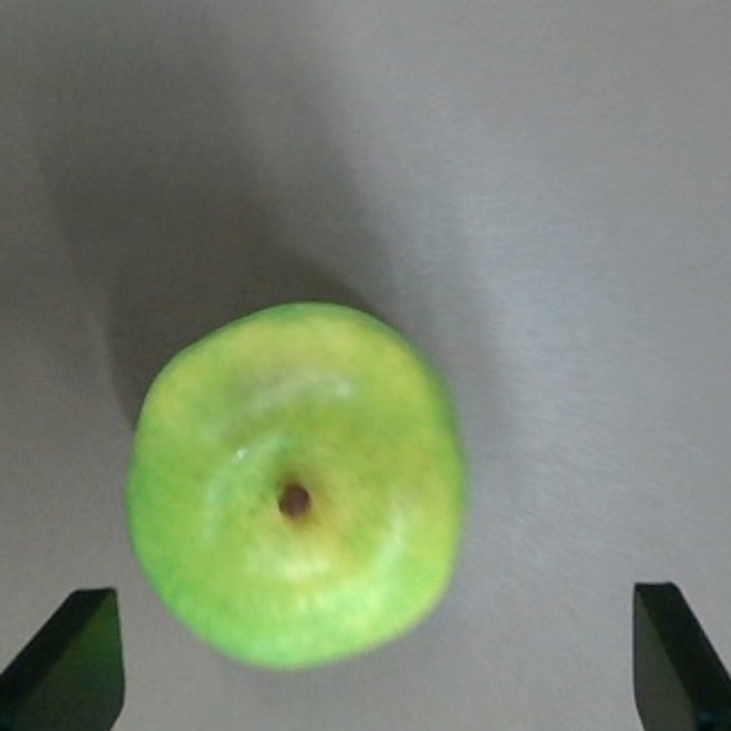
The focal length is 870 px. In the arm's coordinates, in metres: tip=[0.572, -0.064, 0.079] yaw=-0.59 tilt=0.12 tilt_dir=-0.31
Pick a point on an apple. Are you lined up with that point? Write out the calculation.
Apple: pixel (295, 486)
Where the gripper would land: (376, 593)
Error right in the picture ≈ -0.015 m
Error up in the picture ≈ 0.021 m
Picture right, in the arm's axes = (cos(yaw), sin(yaw)) = (cos(-0.59), sin(-0.59)) = (0.831, -0.556)
Picture up, in the arm's axes = (-sin(yaw), cos(yaw)) = (0.556, 0.831)
Move = error right * picture right + error up * picture up = -0.015 * (0.831, -0.556) + 0.021 * (0.556, 0.831) = (-0.001, 0.026) m
Goal = tip + move = (0.572, -0.064) + (-0.001, 0.026) = (0.571, -0.038) m
Length of the move = sqrt((-0.001)^2 + 0.026^2) = 0.026 m
Lined up (within 0.02 m)? 0.026 >= 0.02, so no
